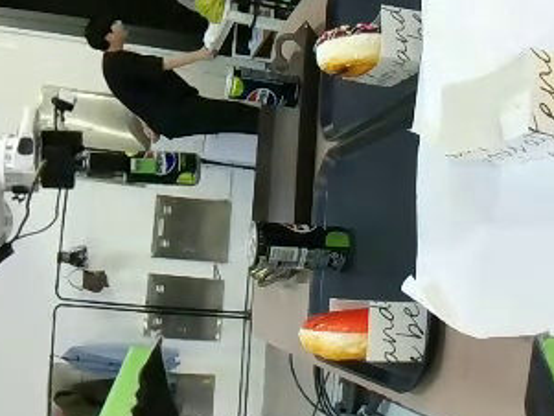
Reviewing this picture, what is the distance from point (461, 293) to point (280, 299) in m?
0.617

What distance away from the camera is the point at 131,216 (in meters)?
3.426

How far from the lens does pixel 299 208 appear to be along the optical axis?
867 mm

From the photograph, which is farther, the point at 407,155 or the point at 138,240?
the point at 138,240

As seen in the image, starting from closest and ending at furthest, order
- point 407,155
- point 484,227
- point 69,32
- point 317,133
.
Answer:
point 484,227 < point 407,155 < point 317,133 < point 69,32

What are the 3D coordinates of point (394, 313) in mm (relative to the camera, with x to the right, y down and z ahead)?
(98, 90, 554)

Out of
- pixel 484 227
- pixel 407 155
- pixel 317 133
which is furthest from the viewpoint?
pixel 317 133

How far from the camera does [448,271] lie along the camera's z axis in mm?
443

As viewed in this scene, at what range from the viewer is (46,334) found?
3.352 metres

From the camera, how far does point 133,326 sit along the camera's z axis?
3.424 metres

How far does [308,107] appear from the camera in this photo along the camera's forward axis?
868 millimetres

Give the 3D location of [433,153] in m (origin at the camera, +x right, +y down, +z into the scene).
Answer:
(0.106, -0.037, 0.448)

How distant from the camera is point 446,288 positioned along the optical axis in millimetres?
440

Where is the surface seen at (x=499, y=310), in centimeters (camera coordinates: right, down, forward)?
(13.5, 6.4, 39.3)

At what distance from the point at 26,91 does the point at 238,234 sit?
135.0 centimetres

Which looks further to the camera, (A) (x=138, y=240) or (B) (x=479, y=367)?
(A) (x=138, y=240)

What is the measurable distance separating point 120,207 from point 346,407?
2.554 m

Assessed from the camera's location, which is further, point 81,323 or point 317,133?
point 81,323

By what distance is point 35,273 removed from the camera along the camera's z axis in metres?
3.338

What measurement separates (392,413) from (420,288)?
21.90 inches

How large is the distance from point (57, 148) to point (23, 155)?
0.169 feet

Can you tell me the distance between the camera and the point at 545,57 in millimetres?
326

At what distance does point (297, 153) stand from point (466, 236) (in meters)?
0.462
